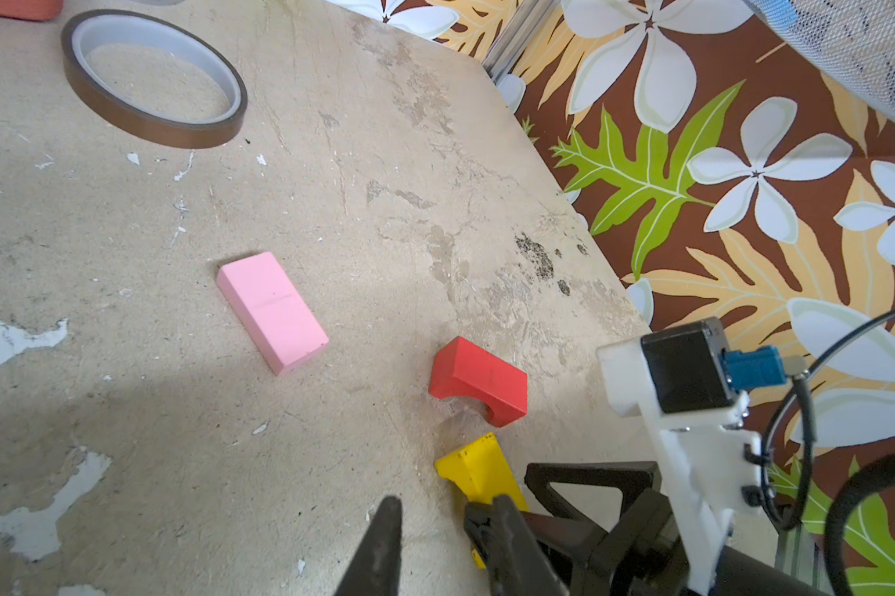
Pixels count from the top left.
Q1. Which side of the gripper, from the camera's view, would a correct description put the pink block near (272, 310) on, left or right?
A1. Left

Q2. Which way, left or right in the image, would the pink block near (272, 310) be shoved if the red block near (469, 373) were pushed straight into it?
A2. Left

